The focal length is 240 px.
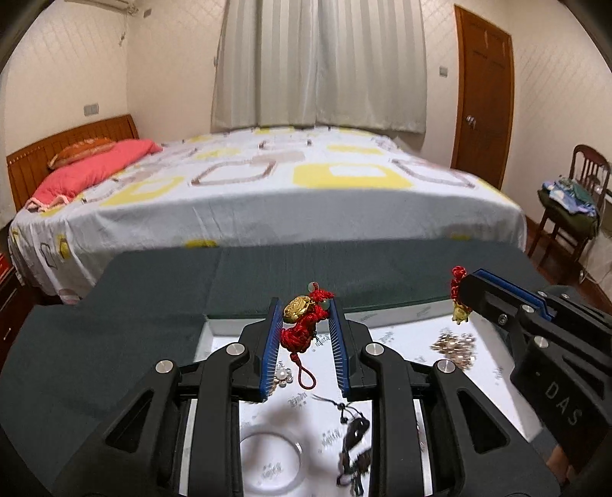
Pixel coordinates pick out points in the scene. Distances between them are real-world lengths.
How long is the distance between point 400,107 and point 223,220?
1.682 meters

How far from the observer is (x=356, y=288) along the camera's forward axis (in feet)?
1.074

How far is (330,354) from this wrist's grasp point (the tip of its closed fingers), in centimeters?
12.1

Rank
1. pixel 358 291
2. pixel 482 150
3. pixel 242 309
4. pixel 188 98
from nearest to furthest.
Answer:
pixel 242 309
pixel 358 291
pixel 188 98
pixel 482 150

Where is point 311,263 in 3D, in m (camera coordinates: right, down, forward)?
(0.008, 0.027, 0.380)

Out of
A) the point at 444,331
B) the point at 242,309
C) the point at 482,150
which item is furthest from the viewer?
the point at 482,150

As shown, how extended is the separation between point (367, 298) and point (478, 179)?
634mm

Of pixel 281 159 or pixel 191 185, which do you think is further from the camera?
pixel 281 159

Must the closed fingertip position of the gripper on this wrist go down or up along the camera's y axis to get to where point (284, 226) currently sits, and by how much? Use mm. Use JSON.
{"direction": "up", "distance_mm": 74}

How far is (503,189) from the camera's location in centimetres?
189.8

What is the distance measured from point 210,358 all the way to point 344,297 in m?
0.260

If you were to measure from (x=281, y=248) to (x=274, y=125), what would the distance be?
56.60 inches

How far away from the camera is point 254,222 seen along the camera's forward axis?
0.441 m

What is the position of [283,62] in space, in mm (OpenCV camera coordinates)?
(-161, -1296, 1283)

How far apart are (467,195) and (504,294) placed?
1.511ft

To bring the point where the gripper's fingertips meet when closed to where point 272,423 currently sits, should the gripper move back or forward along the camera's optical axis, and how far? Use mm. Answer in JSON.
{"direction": "forward", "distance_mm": 30}

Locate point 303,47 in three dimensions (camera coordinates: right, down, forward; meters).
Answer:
(-0.024, -1.405, 1.220)

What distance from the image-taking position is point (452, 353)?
0.676ft

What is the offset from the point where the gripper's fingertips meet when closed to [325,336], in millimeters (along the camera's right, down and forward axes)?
(21, 62, 112)

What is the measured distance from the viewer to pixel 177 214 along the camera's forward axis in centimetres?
43.8

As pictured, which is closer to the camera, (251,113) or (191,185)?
(191,185)

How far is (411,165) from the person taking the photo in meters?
0.644

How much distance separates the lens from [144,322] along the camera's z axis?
248mm

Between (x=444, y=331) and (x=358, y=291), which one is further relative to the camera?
(x=358, y=291)

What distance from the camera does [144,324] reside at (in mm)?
245

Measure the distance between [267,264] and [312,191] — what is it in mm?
159

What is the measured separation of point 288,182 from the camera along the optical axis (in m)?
0.467
